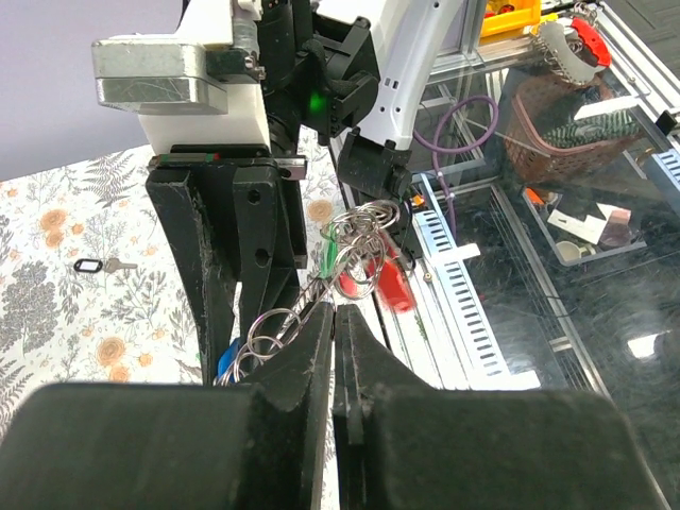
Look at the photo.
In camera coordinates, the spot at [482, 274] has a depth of 563 millimeters.
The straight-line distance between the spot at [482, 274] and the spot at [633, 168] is 302 millimeters.
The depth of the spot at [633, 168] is 620 millimeters.
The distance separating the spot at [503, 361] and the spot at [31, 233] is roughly 754 millimeters.
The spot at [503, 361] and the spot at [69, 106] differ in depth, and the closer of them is the spot at [503, 361].
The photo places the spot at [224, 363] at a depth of 222 millimeters.
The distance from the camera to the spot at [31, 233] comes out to 678 millimeters.
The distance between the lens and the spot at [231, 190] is 203 millimeters.
